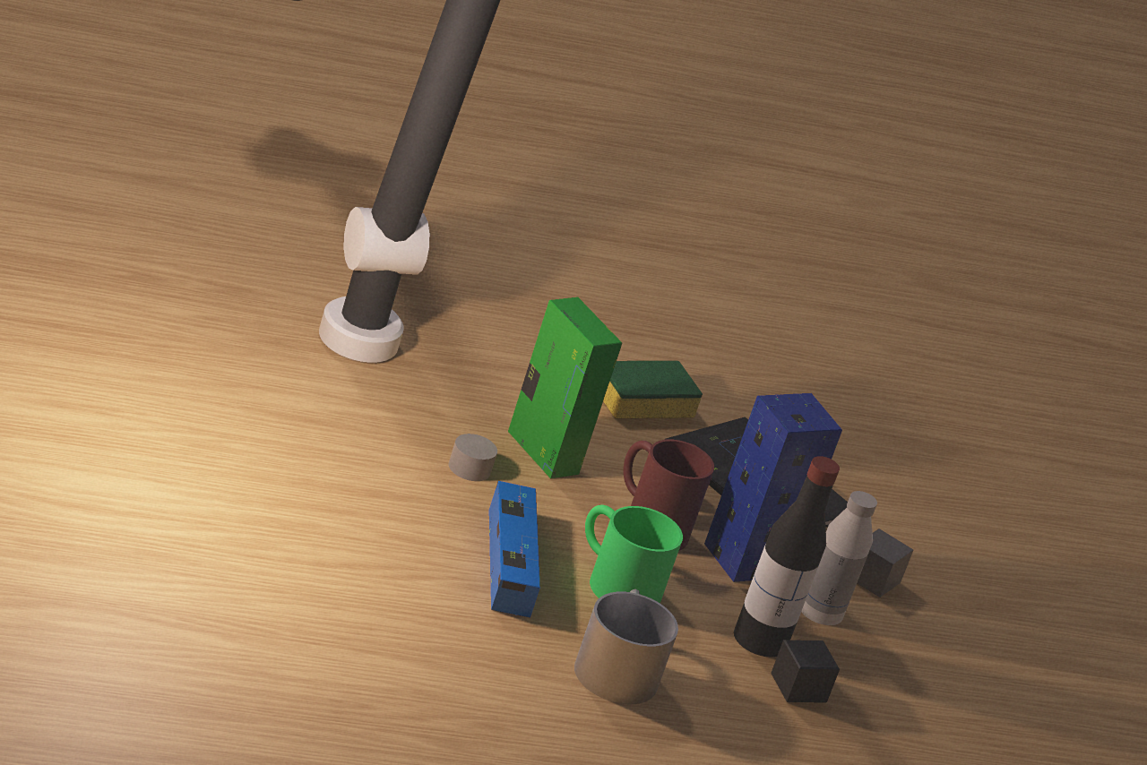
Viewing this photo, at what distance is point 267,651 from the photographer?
11.462 feet

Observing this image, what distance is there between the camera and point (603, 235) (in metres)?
4.40

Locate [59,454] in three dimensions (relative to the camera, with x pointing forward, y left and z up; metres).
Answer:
(3.680, 0.539, -0.076)

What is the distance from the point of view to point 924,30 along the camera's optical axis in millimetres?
5187

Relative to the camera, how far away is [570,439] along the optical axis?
12.713 ft

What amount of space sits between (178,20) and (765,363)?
932 millimetres

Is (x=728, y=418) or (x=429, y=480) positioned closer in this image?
(x=429, y=480)

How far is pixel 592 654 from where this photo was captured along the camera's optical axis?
3.57 m

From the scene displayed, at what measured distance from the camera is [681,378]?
4.09 meters

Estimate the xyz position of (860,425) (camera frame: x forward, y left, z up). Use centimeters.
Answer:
(417.8, -34.2, -5.1)

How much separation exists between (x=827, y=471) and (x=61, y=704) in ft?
2.71

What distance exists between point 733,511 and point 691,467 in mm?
75

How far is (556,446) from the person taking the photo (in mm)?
3879

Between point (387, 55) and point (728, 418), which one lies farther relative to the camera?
point (387, 55)

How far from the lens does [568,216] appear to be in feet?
14.48

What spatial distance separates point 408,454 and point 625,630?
0.37 meters

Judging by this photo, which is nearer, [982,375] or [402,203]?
[402,203]

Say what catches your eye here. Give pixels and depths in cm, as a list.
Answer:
- mug (625, 648): 354.5 cm
- box (513, 549): 368.8 cm
